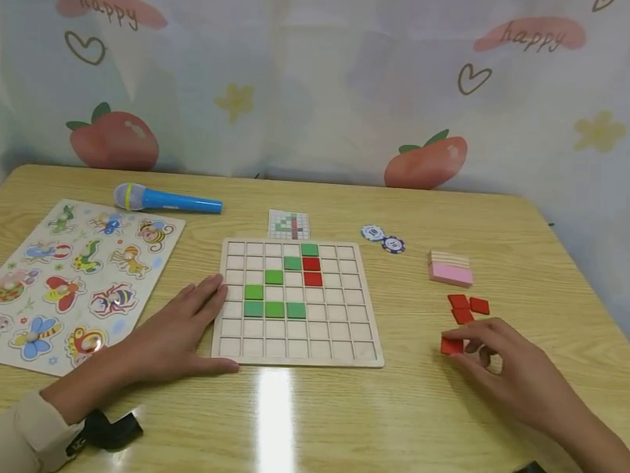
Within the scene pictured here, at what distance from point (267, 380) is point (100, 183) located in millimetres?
497

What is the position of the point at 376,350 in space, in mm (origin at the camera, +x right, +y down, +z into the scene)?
(79, 166, 496)

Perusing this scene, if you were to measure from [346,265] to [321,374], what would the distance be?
192 mm

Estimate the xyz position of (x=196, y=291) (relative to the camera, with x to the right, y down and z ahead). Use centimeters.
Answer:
(-16.3, 8.4, 48.1)

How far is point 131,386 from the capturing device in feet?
1.237

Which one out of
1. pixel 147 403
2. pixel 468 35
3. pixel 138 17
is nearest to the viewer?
pixel 147 403

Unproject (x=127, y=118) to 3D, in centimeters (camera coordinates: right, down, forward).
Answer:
(-32.8, -23.1, 60.0)

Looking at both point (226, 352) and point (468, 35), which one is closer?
point (226, 352)

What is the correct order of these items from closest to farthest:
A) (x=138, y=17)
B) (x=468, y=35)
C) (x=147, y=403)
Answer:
(x=147, y=403)
(x=138, y=17)
(x=468, y=35)

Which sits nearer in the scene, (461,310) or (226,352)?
(226,352)

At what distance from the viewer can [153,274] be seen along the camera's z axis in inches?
19.77

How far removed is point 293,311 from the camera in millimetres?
510

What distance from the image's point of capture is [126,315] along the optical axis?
0.454m

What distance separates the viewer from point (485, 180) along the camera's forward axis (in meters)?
0.779

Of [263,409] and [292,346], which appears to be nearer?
[263,409]

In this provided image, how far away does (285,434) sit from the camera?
1.307 feet

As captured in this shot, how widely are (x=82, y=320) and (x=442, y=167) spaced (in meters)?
0.696

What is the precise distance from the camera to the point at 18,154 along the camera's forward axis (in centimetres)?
59.9

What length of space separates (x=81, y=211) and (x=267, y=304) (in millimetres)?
359

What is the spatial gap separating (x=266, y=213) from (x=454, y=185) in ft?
1.347

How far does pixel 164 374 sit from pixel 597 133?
754 millimetres

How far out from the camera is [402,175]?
76.2 centimetres

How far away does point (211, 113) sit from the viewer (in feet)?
1.888
